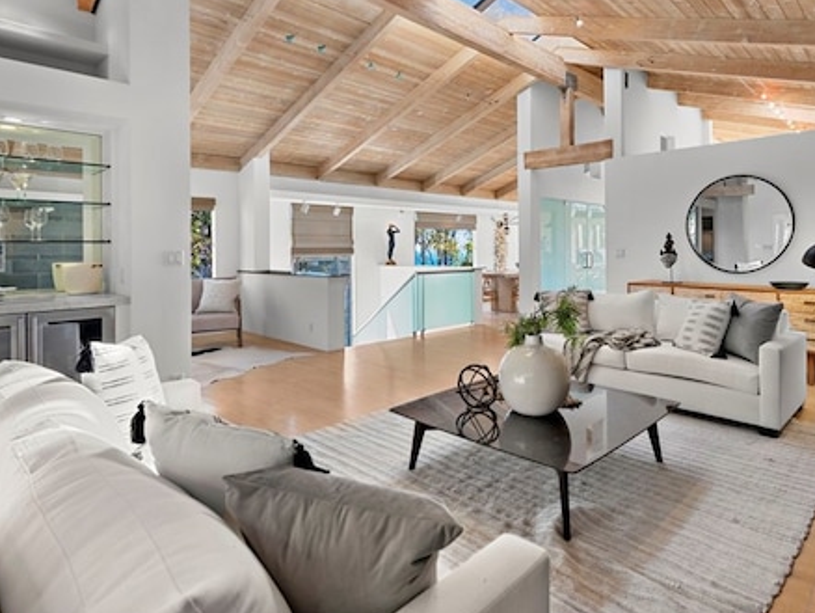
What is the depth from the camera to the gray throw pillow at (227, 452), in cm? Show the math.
Edge pixels: (144, 421), (292, 464)
Actual size across the line of sight ≈ 35.6 cm
Size in the image = √((292 − 144)² + (464 − 421)²) = 154 px
Focal length ≈ 530 px
Depth = focal length × actual size / size in the image = 530 × 35.6 / 154 = 122.5 cm
